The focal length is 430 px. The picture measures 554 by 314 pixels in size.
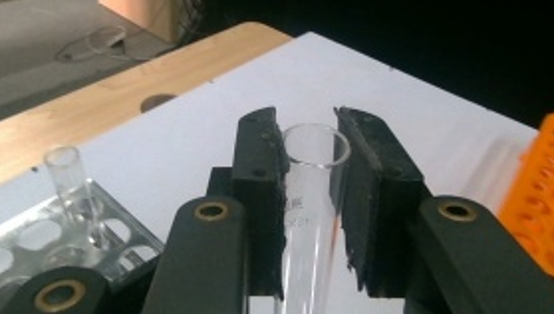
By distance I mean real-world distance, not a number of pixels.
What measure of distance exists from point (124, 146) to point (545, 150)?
0.356 meters

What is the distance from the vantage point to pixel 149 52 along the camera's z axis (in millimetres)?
1808

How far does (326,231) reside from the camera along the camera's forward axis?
9.4 centimetres

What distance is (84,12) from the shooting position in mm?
2027

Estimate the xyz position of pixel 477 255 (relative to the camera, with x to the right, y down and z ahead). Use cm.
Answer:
(2.9, 1.4, 6.4)

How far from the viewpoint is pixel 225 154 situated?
14.84 inches

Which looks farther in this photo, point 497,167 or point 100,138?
point 497,167

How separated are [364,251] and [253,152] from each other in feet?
0.097

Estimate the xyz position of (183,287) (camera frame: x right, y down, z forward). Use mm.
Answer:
(-12, 17, 56)

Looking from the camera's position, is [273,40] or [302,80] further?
[273,40]

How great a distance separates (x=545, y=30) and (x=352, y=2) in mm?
496

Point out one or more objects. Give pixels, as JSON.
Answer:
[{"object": "clear test tube", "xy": [308, 229]}]

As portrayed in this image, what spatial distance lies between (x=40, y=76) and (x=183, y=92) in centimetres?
138.0

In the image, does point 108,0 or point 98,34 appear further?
point 108,0

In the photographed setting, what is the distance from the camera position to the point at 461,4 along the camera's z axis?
1.005 meters

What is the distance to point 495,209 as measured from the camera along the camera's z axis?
0.372m

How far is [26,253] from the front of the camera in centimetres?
19.5

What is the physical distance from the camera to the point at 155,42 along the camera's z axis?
74.19 inches
